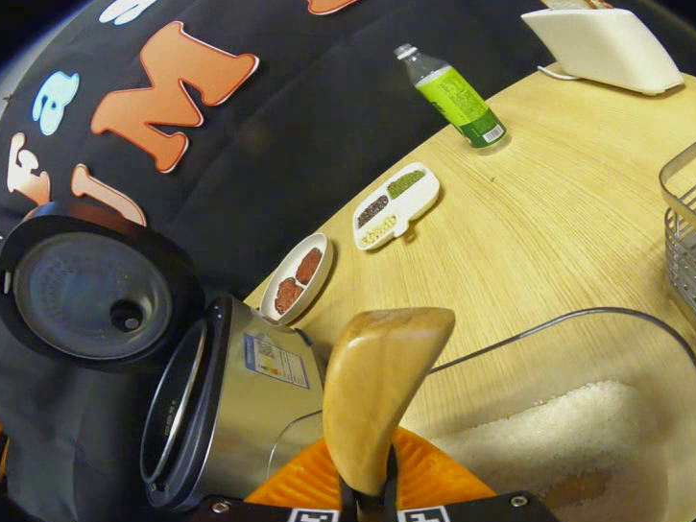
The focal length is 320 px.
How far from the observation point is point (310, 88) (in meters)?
0.509

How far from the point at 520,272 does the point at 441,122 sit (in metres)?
0.478

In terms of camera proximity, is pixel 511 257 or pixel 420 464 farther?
pixel 511 257

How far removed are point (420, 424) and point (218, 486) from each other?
159 millimetres

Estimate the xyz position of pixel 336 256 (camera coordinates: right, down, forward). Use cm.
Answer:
(-1.9, -0.8, 51.6)

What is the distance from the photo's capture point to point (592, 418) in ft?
0.367

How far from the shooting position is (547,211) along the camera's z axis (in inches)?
9.33

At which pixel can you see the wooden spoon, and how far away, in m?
[376, 389], 0.074 m

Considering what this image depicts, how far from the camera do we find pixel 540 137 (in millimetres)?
306

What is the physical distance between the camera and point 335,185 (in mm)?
659

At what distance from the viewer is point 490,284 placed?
0.794ft

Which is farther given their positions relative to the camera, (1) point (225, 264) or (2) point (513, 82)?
(1) point (225, 264)

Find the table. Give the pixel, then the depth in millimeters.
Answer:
(573, 216), 211 millimeters

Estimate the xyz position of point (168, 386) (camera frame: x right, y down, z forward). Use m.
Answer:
(-0.219, 0.162, 0.292)

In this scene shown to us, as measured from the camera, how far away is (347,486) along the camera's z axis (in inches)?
3.01

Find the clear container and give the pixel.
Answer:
(669, 341)

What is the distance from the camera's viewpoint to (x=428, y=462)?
88 mm

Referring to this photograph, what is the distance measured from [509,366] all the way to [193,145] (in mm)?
696

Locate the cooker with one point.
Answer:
[228, 398]

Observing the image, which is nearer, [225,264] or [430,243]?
[430,243]

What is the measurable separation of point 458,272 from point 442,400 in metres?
0.138
